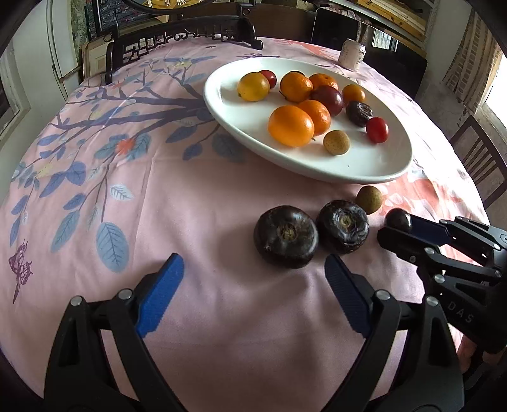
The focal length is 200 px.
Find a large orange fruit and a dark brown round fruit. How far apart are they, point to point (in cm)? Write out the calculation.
Large orange fruit: at (289, 125), depth ≈ 15.0 cm
Dark brown round fruit: at (285, 235), depth ≈ 11.4 cm
Gap in the image plane ≈ 8.4 cm
Depth gap = 15.0 - 11.4 = 3.6 cm
Total distance = √(gap in the image plane² + depth gap²) = √(8.4² + 3.6²) = 9.1 cm
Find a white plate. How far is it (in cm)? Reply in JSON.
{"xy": [368, 162], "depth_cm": 17.8}
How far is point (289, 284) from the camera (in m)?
0.12
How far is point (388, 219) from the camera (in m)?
0.13
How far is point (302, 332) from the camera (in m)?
0.10
